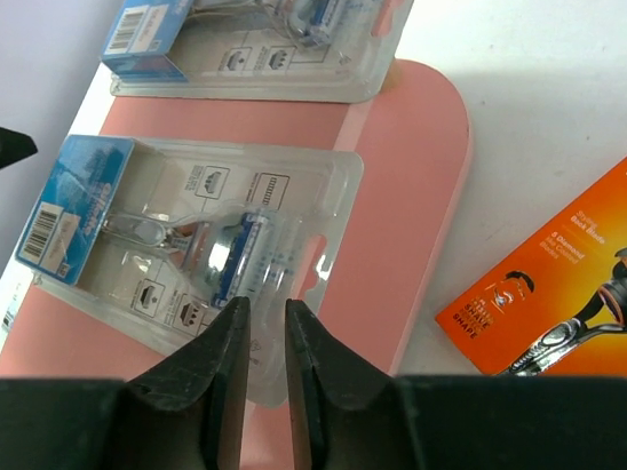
[INFO] the orange Gillette blister card located at column 553, row 311 observed depth: 269 millimetres
[INFO] lateral gap to the orange Gillette blister card located at column 553, row 311: 175 millimetres right
